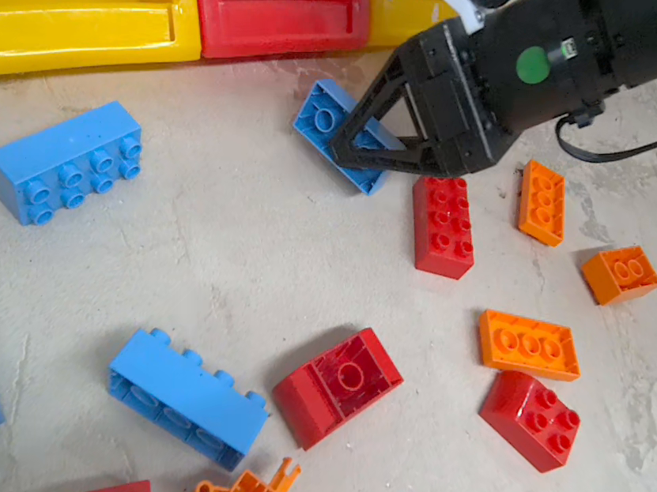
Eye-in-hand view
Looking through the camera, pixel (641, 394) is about 33.4 centimeters away.
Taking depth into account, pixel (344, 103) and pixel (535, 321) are 17.0 centimeters apart.
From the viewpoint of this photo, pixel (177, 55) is 31.0 centimeters away.
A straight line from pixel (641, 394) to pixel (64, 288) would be 34.7 centimeters long.
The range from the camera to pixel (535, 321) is 31.7 centimeters.
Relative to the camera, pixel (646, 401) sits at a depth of 33.3 centimeters.
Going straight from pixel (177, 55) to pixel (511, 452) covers 27.8 centimeters.
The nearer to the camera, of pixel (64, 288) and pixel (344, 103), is pixel (64, 288).
